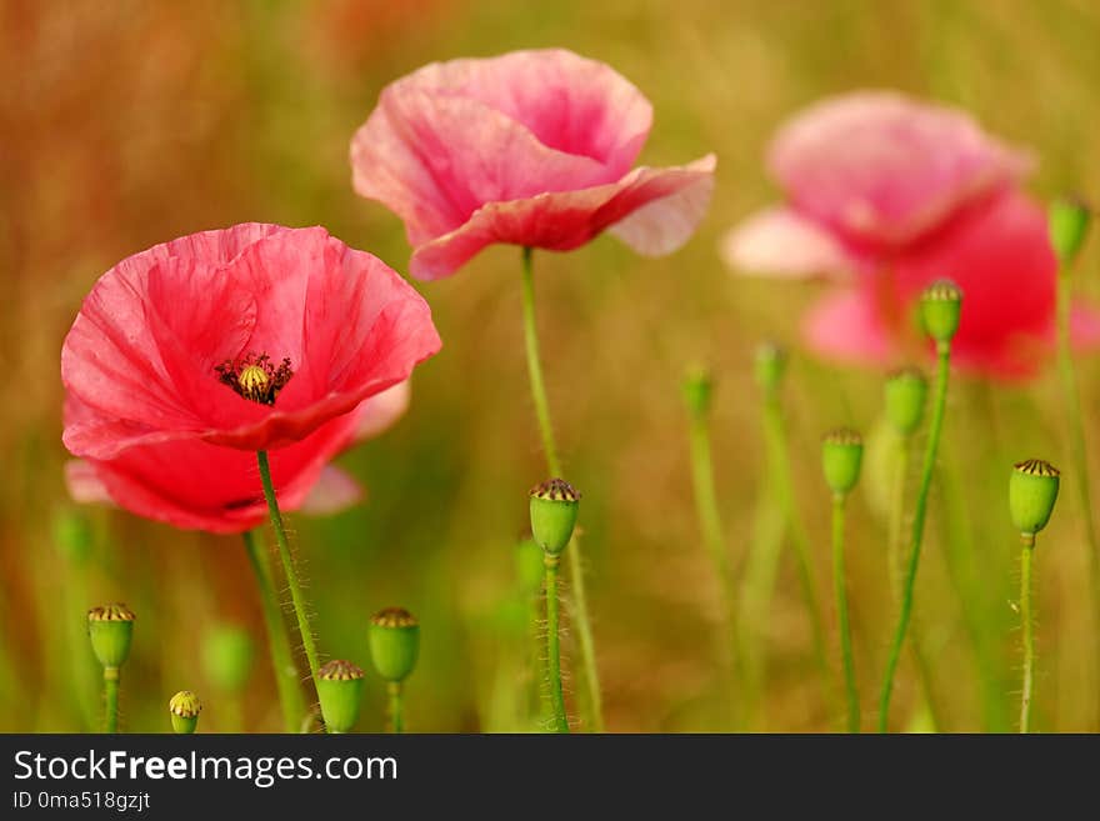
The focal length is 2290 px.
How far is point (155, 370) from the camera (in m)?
0.437
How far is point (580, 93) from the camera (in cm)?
50.0
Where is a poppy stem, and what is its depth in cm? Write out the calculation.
Position in the image: (556, 469)
Edge pixels: (526, 248), (601, 731)
Size in the image = √((601 − 526)² + (731 − 248)²) = 489 px
True size ≈ 10.6 cm
Depth = focal length × true size ÷ size in the image = 2290 × 10.6 ÷ 489 = 49.6 cm
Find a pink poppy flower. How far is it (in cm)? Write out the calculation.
Position in the image: (234, 370)
Edge pixels: (65, 441), (421, 299)
Size in the image = √((421 − 65)² + (441 − 299)²) = 383 px
True size ≈ 7.4 cm
Depth = focal length × true size ÷ size in the image = 2290 × 7.4 ÷ 383 = 44.2 cm
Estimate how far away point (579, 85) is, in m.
0.500
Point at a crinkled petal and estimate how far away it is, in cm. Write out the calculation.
Position in the image: (578, 218)
Edge pixels: (413, 253), (710, 188)
Size in the image = √((710 − 413)² + (253 − 188)²) = 304 px
True size ≈ 6.4 cm
Depth = focal length × true size ÷ size in the image = 2290 × 6.4 ÷ 304 = 48.2 cm
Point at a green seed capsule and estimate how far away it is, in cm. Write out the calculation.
Position in the image: (554, 514)
Edge pixels: (551, 555), (556, 479)
Size in the image = √((556 − 551)² + (555 − 479)²) = 76 px
True size ≈ 1.5 cm
Depth = focal length × true size ÷ size in the image = 2290 × 1.5 ÷ 76 = 45.2 cm
